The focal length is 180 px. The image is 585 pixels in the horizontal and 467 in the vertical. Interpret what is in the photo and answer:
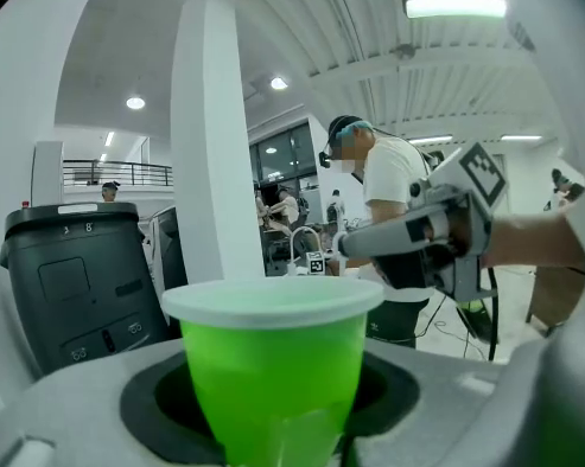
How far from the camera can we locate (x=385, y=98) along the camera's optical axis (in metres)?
2.365

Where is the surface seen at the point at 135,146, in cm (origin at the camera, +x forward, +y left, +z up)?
(409.1, 470.6, 282.6)

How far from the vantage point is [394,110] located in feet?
8.859

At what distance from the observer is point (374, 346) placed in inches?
3.11

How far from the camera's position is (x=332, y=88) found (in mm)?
2052

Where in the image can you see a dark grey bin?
(76, 285)

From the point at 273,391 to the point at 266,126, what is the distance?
650.6 cm

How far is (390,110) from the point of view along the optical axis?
269.9 centimetres

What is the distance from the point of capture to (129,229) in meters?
0.544

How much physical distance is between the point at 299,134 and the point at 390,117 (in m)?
3.158

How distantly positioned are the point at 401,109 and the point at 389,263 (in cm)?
380.6

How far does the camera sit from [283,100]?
177.79 inches

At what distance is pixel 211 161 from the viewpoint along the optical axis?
1.658ft

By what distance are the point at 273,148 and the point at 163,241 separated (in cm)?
591.0

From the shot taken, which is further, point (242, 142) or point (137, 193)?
point (137, 193)

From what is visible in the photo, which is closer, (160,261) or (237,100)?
(237,100)

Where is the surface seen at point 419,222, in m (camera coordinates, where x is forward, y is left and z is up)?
(0.142, -0.111, 0.011)

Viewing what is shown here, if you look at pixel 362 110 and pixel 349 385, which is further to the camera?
pixel 362 110
